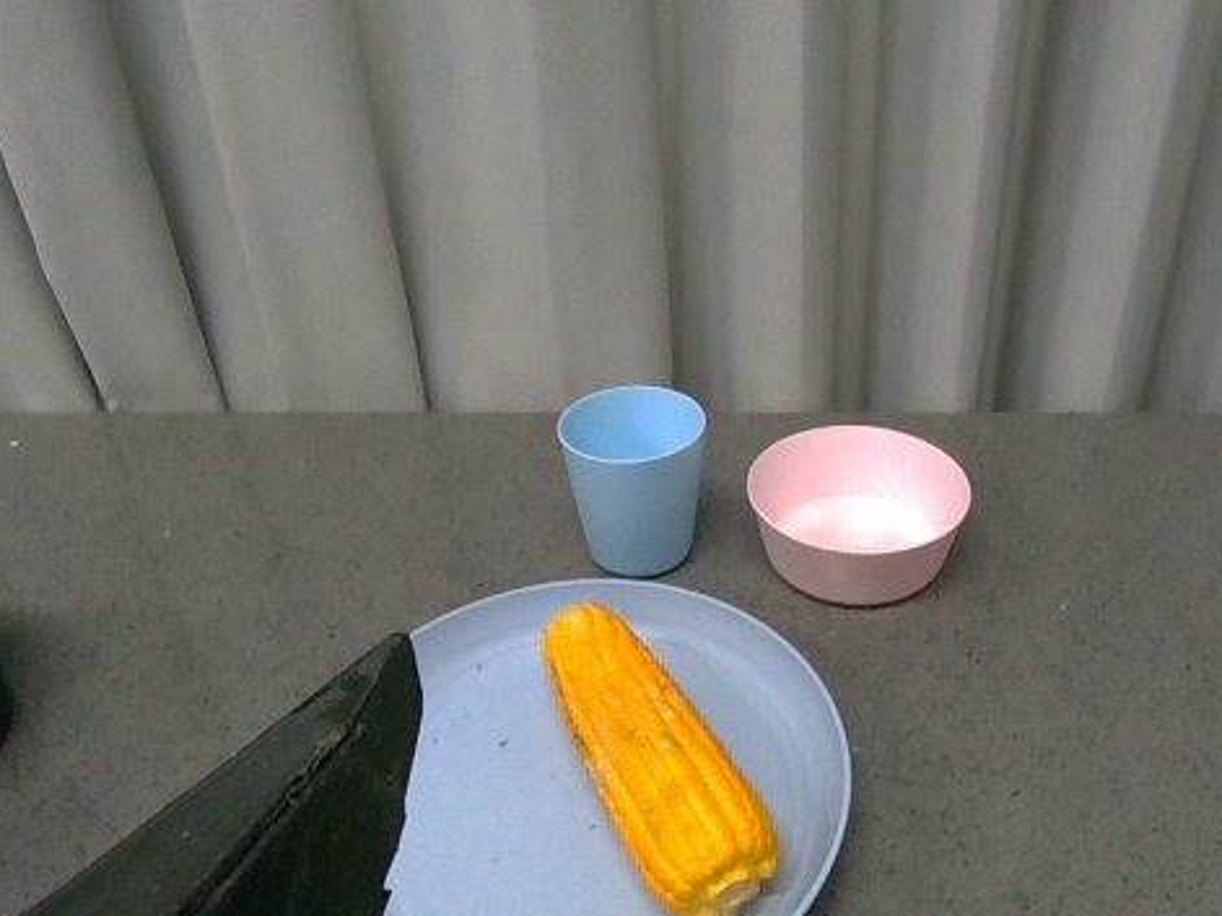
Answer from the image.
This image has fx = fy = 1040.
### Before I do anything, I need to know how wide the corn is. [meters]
0.048 metres

